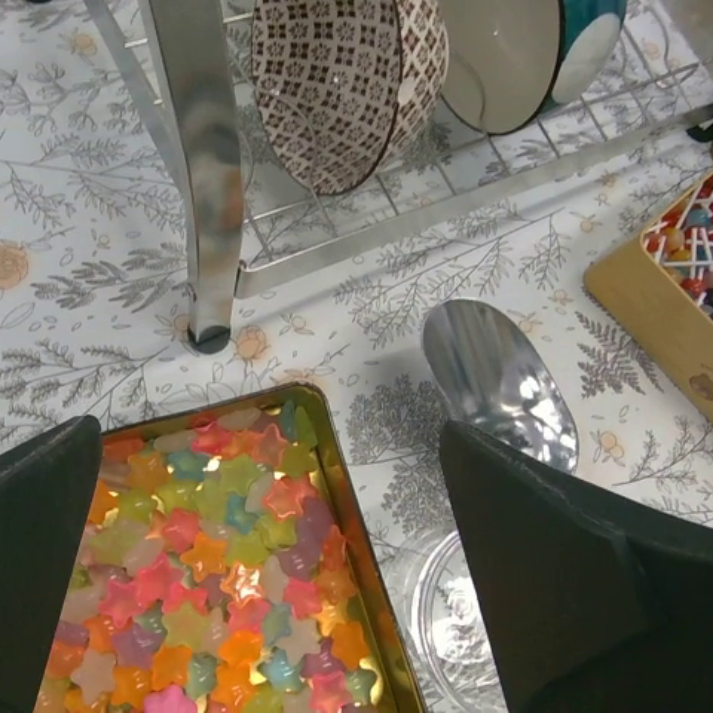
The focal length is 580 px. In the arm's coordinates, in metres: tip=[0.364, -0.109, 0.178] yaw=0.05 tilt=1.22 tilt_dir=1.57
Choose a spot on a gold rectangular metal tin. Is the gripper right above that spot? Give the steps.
Gold rectangular metal tin: at (373, 608)
Spot straight below the gripper: (231, 496)
Offset right in the image ≈ 0.066 m
Offset up in the image ≈ -0.050 m
Image right, in the arm's axes = (cos(yaw), sin(yaw)) = (cos(0.05), sin(0.05)) = (0.999, 0.050)
Image up, in the arm's axes = (-sin(yaw), cos(yaw)) = (-0.050, 0.999)
Move = offset right * image right + offset up * image up = 0.066 * (0.999, 0.050) + (-0.050) * (-0.050, 0.999) = (0.068, -0.047) m
New position = tip + move = (0.364, -0.109) + (0.068, -0.047) = (0.432, -0.156) m
Distance to move = sqrt(0.068^2 + (-0.047)^2) = 0.083 m
Lined up (within 0.02 m)? 0.083 >= 0.02, so no
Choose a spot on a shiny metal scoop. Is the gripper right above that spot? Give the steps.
Shiny metal scoop: at (492, 378)
Spot straight below the gripper: (231, 496)
Offset right in the image ≈ 0.117 m
Offset up in the image ≈ 0.051 m
Image right, in the arm's axes = (cos(yaw), sin(yaw)) = (cos(0.05), sin(0.05)) = (0.999, 0.050)
Image up, in the arm's axes = (-sin(yaw), cos(yaw)) = (-0.050, 0.999)
Move = offset right * image right + offset up * image up = 0.117 * (0.999, 0.050) + 0.051 * (-0.050, 0.999) = (0.114, 0.057) m
New position = tip + move = (0.364, -0.109) + (0.114, 0.057) = (0.478, -0.052) m
Distance to move = sqrt(0.114^2 + 0.057^2) = 0.127 m
Lined up (within 0.02 m)? 0.127 >= 0.02, so no
